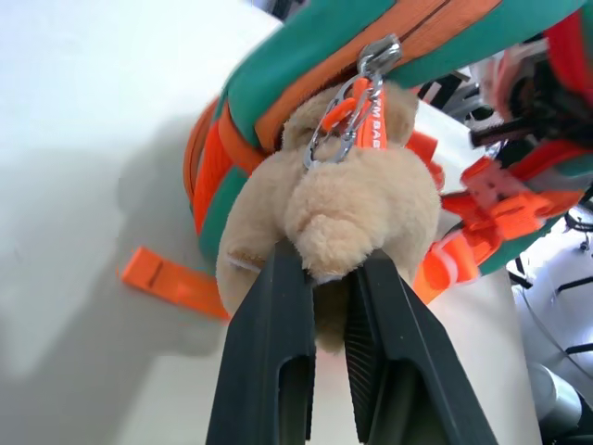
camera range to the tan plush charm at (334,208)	7.8 centimetres
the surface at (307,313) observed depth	6.4 centimetres
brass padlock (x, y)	Not visible
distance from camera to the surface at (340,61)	11.4 centimetres
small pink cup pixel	Not in frame
